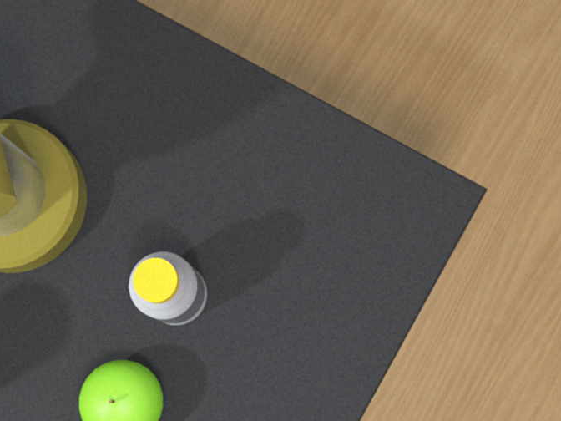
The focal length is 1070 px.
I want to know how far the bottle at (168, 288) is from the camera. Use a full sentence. The depth of the bottle at (168, 288) is 723 mm.
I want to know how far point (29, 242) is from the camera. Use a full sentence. The depth of point (29, 242) is 798 mm.
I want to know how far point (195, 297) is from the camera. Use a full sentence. The depth of point (195, 297) is 765 mm.
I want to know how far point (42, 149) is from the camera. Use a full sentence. The depth of point (42, 149) is 810 mm.
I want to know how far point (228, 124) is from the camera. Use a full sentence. The depth of point (228, 124) is 842 mm.
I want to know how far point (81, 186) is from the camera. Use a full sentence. The depth of point (81, 186) is 817 mm.
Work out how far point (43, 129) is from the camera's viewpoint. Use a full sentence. In this image, the depth of point (43, 129) is roughly 817 mm.
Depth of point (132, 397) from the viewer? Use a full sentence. The photo places point (132, 397) at a depth of 755 mm.
